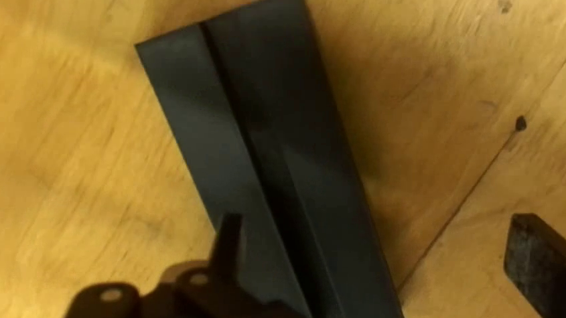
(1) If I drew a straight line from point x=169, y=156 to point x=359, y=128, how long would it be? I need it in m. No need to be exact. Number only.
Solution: 0.08
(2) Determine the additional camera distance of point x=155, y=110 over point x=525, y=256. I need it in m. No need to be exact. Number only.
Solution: 0.05
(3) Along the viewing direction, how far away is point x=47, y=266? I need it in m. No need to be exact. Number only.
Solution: 0.23
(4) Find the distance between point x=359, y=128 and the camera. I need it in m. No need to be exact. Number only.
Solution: 0.20
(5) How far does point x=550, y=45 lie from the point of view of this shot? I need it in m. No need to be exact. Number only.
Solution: 0.19
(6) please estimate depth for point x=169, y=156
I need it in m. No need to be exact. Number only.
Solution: 0.21
